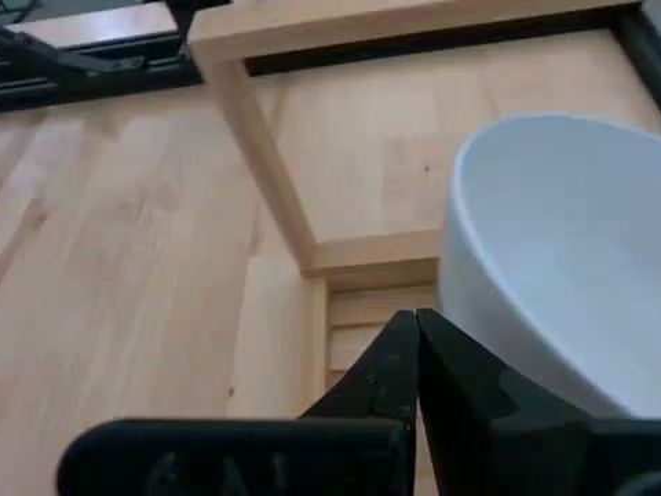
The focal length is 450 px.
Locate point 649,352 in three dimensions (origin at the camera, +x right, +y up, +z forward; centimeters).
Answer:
(12.0, -3.9, 15.5)

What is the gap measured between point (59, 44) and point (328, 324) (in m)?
0.504

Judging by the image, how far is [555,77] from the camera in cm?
35.3

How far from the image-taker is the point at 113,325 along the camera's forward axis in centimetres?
29.7

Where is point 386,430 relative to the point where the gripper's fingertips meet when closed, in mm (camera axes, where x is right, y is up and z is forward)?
(-16, 5, -73)

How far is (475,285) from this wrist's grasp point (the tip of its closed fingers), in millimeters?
21

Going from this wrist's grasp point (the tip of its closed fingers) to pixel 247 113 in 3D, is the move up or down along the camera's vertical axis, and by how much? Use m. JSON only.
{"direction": "up", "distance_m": 0.071}

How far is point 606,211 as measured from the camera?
6.84 inches

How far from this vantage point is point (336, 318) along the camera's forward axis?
258 mm

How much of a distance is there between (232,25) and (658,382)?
194 millimetres

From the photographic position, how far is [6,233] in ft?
1.220

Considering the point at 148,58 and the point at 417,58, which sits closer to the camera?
the point at 417,58

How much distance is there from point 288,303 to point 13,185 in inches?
11.66

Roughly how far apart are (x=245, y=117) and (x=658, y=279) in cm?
17.6

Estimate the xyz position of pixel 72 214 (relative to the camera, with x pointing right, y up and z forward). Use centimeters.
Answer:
(-20.4, 2.7, 36.9)

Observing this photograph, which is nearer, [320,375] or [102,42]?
[320,375]

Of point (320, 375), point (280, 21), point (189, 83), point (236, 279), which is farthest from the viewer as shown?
point (189, 83)

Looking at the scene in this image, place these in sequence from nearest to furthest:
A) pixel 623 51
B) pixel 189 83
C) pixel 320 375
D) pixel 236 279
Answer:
pixel 320 375 < pixel 236 279 < pixel 623 51 < pixel 189 83

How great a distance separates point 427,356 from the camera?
8.3cm

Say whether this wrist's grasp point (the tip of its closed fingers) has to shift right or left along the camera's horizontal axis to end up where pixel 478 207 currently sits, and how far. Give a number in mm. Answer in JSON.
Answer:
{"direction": "right", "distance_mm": 33}

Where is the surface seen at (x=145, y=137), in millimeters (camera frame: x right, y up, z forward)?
(-164, 99, 409)

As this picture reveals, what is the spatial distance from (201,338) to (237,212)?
0.098 m

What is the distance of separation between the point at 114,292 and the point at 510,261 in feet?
0.857

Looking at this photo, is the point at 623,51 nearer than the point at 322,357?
No

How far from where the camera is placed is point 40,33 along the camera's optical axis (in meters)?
0.565

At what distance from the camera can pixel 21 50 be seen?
1.404 ft

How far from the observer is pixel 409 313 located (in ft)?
0.325
